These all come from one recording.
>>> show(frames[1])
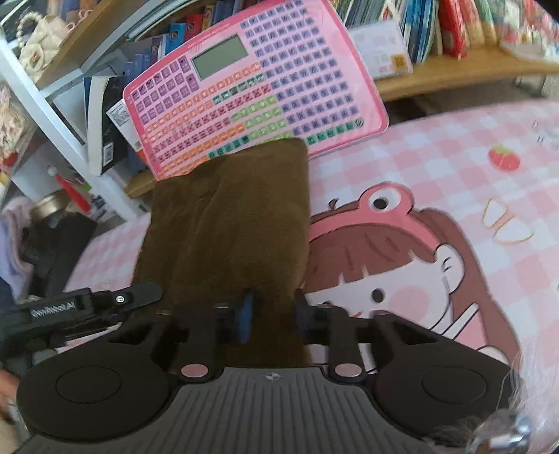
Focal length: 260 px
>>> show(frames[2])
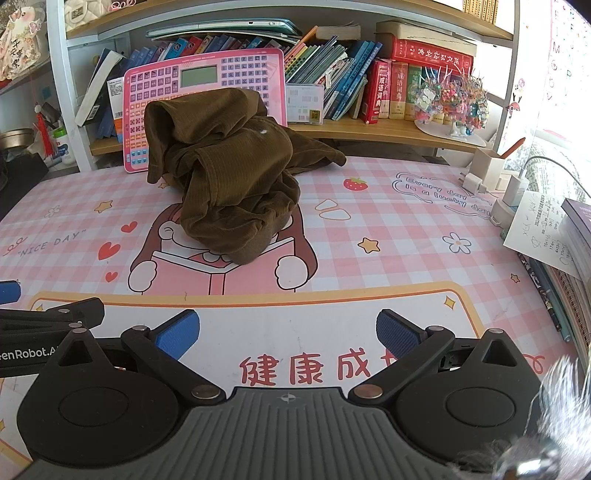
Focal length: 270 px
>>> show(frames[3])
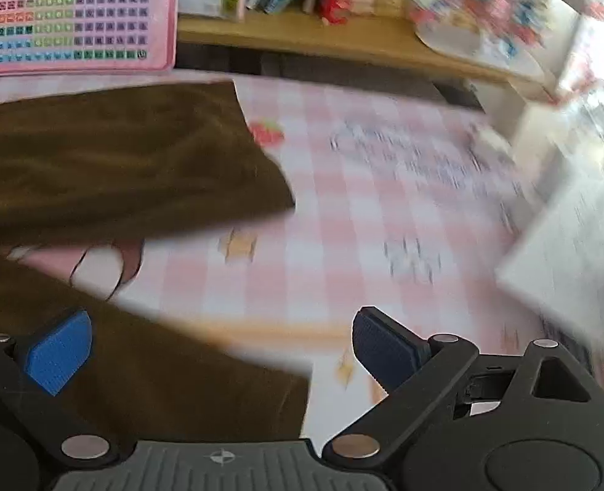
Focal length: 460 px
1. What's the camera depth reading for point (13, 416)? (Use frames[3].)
58 mm
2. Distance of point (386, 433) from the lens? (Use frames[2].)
42 mm
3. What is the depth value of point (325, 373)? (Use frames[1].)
57 mm
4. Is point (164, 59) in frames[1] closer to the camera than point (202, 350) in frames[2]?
nope
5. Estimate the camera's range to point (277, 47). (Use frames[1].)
249 mm
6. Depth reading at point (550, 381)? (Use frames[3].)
86 mm
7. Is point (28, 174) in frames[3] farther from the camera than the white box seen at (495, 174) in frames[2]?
nope
